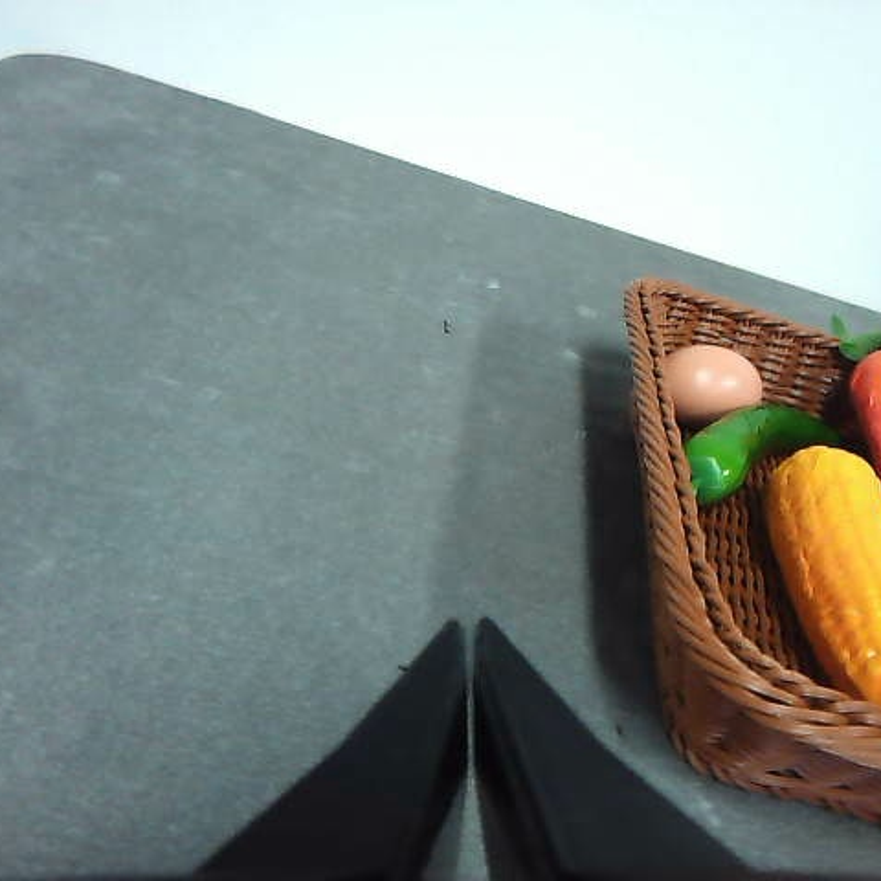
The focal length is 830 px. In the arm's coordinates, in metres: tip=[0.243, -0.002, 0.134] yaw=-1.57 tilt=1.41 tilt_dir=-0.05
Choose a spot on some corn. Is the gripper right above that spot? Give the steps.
Corn: at (854, 579)
Going straight down, the gripper lands: below the picture
Error right in the picture ≈ 0.159 m
Error up in the picture ≈ 0.142 m
Picture right, in the arm's axes = (cos(yaw), sin(yaw)) = (cos(-1.57), sin(-1.57)) = (0.001, -1.000)
Picture up, in the arm's axes = (-sin(yaw), cos(yaw)) = (1.000, 0.001)
Move = error right × picture right + error up × picture up = 0.159 × (0.001, -1.000) + 0.142 × (1.000, 0.001) = (0.142, -0.159) m
Goal = tip + move = (0.243, -0.002) + (0.142, -0.159) = (0.385, -0.161) m
Distance to move = √(0.142² + (-0.159)²) = 0.213 m
Lined up (within 0.02 m)? 0.213 ≥ 0.02, so no
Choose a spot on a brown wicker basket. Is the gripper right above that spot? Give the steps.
Brown wicker basket: at (735, 680)
Going straight down, the gripper lands: below the picture
Error right in the picture ≈ 0.087 m
Error up in the picture ≈ 0.066 m
Picture right, in the arm's axes = (cos(yaw), sin(yaw)) = (cos(-1.57), sin(-1.57)) = (0.001, -1.000)
Picture up, in the arm's axes = (-sin(yaw), cos(yaw)) = (1.000, 0.001)
Move = error right × picture right + error up × picture up = 0.087 × (0.001, -1.000) + 0.066 × (1.000, 0.001) = (0.066, -0.087) m
Goal = tip + move = (0.243, -0.002) + (0.066, -0.087) = (0.309, -0.089) m
Distance to move = √(0.066² + (-0.087)²) = 0.109 m
Lined up (within 0.02 m)? 0.109 ≥ 0.02, so no
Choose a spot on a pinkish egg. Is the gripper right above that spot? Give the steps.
Pinkish egg: at (713, 382)
Going straight down, the gripper lands: below the picture
Error right in the picture ≈ 0.143 m
Error up in the picture ≈ 0.288 m
Picture right, in the arm's axes = (cos(yaw), sin(yaw)) = (cos(-1.57), sin(-1.57)) = (0.001, -1.000)
Picture up, in the arm's axes = (-sin(yaw), cos(yaw)) = (1.000, 0.001)
Move = error right × picture right + error up × picture up = 0.143 × (0.001, -1.000) + 0.288 × (1.000, 0.001) = (0.288, -0.143) m
Goal = tip + move = (0.243, -0.002) + (0.288, -0.143) = (0.531, -0.145) m
Distance to move = √(0.288² + (-0.143)²) = 0.322 m
Lined up (within 0.02 m)? 0.322 ≥ 0.02, so no
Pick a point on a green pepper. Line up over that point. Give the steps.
Green pepper: at (749, 446)
Going straight down, the gripper lands: below the picture
Error right in the picture ≈ 0.152 m
Error up in the picture ≈ 0.239 m
Picture right, in the arm's axes = (cos(yaw), sin(yaw)) = (cos(-1.57), sin(-1.57)) = (0.001, -1.000)
Picture up, in the arm's axes = (-sin(yaw), cos(yaw)) = (1.000, 0.001)
Move = error right × picture right + error up × picture up = 0.152 × (0.001, -1.000) + 0.239 × (1.000, 0.001) = (0.239, -0.152) m
Goal = tip + move = (0.243, -0.002) + (0.239, -0.152) = (0.482, -0.154) m
Distance to move = √(0.239² + (-0.152)²) = 0.283 m
Lined up before moving (within 0.02 m)? 0.283 ≥ 0.02, so no
